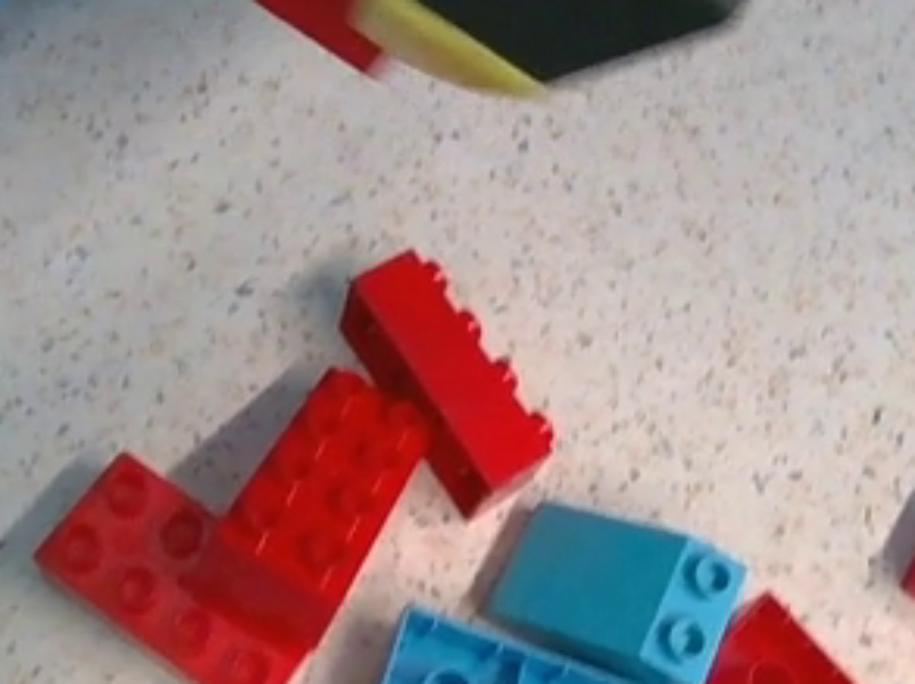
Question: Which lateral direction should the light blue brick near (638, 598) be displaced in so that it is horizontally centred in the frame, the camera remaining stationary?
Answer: Left

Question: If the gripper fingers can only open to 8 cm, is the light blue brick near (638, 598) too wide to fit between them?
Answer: No

